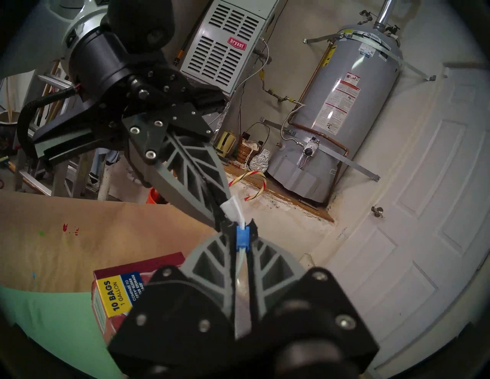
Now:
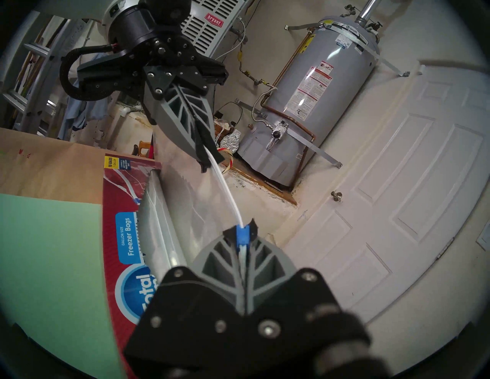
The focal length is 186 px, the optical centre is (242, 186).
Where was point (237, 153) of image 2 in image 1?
[267, 172]
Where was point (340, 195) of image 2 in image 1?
[381, 210]
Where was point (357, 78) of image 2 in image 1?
[384, 86]
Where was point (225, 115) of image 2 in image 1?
[252, 136]
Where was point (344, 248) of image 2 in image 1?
[390, 267]
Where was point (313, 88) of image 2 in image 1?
[341, 100]
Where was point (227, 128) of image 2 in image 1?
[256, 148]
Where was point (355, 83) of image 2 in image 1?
[383, 91]
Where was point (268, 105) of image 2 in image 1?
[295, 122]
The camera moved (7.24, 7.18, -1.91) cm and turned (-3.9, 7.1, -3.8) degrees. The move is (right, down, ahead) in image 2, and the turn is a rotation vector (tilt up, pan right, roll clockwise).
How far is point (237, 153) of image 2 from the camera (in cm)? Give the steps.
Match in image 1: (267, 172)
Lens distortion: small
Without the rotation = (267, 172) rotated by (3.9, -7.1, 3.8) degrees = (245, 160)
Disparity in x = 245 − 237 = 8 px, too small to triangulate
Estimated depth ≈ 166.8 cm
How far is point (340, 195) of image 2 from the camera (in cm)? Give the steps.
Match in image 1: (381, 210)
Lens distortion: too large to triangulate
Estimated depth ≈ 125.6 cm
